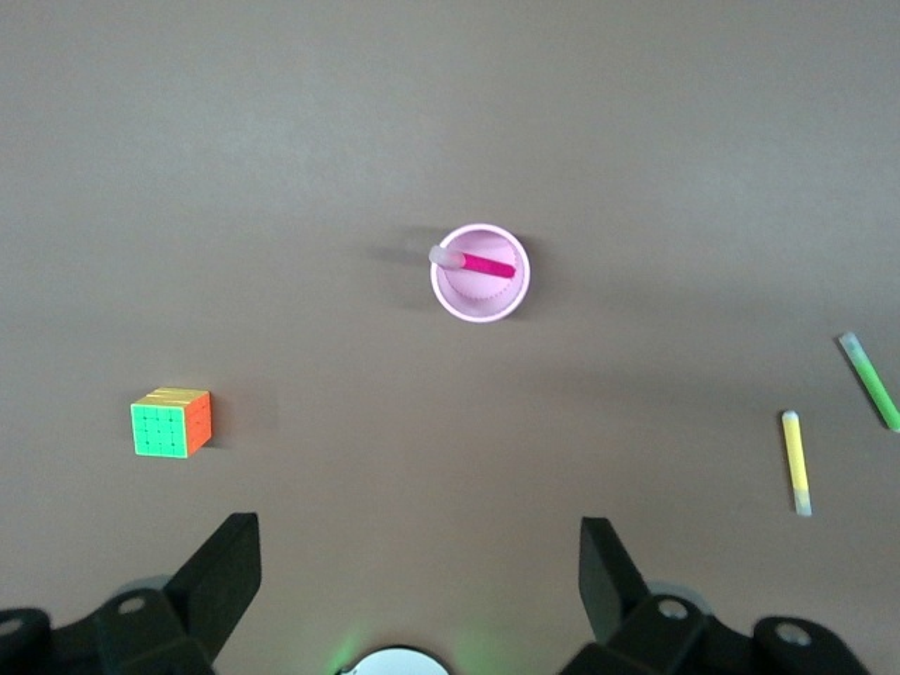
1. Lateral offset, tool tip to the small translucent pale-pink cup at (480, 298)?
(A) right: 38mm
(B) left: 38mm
A
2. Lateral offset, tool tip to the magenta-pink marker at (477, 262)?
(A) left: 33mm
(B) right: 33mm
B
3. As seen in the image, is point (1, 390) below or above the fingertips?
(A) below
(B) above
B
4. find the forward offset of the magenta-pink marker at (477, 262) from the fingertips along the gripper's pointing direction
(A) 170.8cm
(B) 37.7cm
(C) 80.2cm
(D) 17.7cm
B
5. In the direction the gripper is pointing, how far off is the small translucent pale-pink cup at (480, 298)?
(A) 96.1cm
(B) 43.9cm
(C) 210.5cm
B
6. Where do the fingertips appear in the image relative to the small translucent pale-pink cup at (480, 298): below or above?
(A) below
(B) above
A
